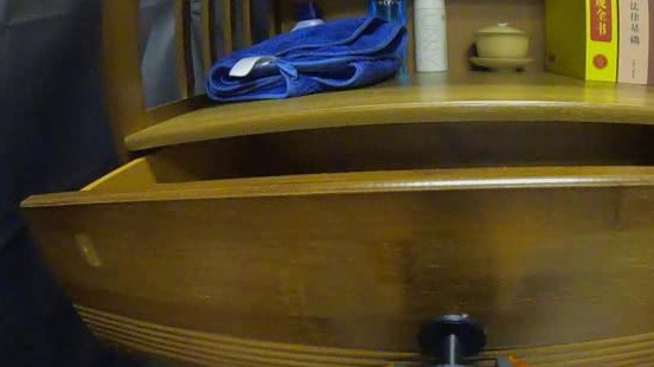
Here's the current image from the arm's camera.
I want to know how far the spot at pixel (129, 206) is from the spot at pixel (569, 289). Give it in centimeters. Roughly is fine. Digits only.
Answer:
18
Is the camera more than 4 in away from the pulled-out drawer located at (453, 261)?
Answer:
yes
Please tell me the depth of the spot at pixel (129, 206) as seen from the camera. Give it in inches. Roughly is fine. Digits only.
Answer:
6
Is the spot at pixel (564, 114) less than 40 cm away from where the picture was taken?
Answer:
yes
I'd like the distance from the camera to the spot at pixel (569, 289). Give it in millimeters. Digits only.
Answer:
112
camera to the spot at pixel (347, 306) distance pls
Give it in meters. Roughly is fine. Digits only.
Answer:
0.14
